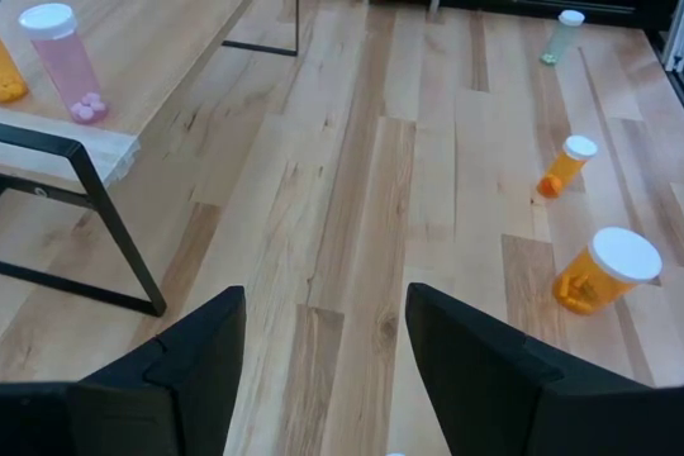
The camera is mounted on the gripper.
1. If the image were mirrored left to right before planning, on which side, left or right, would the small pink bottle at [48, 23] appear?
right
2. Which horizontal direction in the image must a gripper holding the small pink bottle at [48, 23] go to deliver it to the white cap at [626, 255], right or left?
right
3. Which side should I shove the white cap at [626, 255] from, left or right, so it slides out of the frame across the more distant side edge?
right
